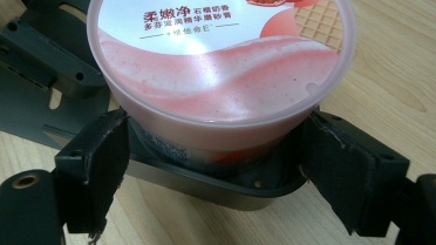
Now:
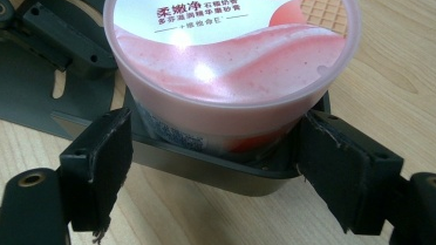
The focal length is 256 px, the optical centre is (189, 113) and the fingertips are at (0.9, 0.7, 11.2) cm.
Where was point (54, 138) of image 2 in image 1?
[51, 151]
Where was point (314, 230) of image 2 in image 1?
[306, 244]
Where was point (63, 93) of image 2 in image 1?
[60, 103]
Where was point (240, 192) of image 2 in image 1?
[233, 206]
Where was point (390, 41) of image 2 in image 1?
[398, 56]
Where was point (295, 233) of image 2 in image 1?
out of view
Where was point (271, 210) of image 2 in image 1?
[264, 224]
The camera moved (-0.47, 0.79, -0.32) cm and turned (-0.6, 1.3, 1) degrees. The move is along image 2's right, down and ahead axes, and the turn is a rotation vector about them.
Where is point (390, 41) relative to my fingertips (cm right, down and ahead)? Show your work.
In image 1: (398, 56)
Lens distortion: small
With the camera's turn undone = (398, 56) rotated by (0.6, -1.3, -1) degrees = (388, 51)
Shift in y = 51 - 41 = 10 px
Pixels from centre = 51 - 113 = -62 px
Depth = (focal length * move down - pixels from centre * move ahead) / shift = (256 * 0.79 - (-62) * (-0.32)) / 10 = (202.24 - 19.84) / 10 = 182.4 / 10 = 18.2 cm
Right of the camera ~ 14.5 cm
Down from the camera ~ -5.2 cm
From the fingertips = (right, down, depth) - fingertips = (14.5, -5.2, 18.2) - (0.9, 0.7, 11.2) = (13.6, -5.9, 7.0) cm
Between the fingers? no
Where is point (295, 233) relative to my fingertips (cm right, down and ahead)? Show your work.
In image 1: out of view, so can't triangulate
Depth ~ 12.8 cm
Right of the camera = (x - centre x) * depth / focal length = (295 - 189) * 12.8 / 256 = 5.3 cm
Down from the camera = (y - centre y) * depth / focal length = (233 - 113) * 12.8 / 256 = 6.0 cm
From the fingertips = (right, down, depth) - fingertips = (5.3, 6.0, 12.8) - (0.9, 0.7, 11.2) = (4.4, 5.3, 1.6) cm
Between the fingers? no
